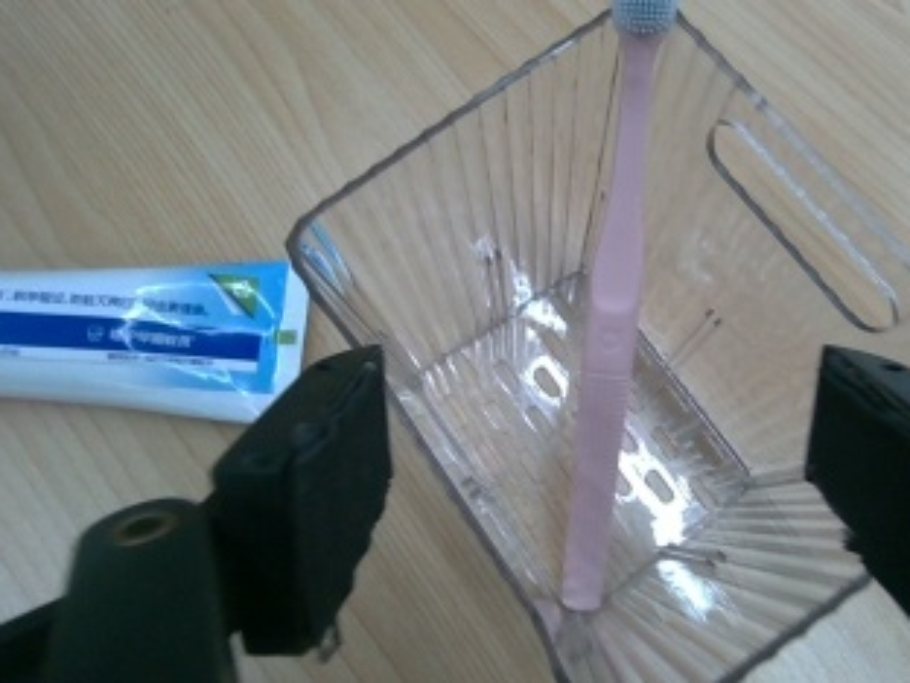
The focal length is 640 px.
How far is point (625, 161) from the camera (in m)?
0.136
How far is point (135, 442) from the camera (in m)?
0.213
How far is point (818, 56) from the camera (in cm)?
26.6
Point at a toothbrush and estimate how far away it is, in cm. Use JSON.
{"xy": [625, 272], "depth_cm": 14.5}
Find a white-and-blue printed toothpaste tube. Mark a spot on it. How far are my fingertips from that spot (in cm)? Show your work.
Where the fingertips would meet: pixel (594, 386), depth: about 11.2 cm
White-and-blue printed toothpaste tube: pixel (170, 340), depth: about 20.4 cm
Ahead = object depth - fingertip depth = 20.4 - 11.2 = 9.2 cm
Right of the fingertips: about -13.0 cm
Down from the fingertips: about -1.0 cm
Distance = sqrt(ahead^2 + right^2 + down^2) = sqrt(9.2^2 + (-13.0)^2 + (-1.0)^2) = 16.0 cm
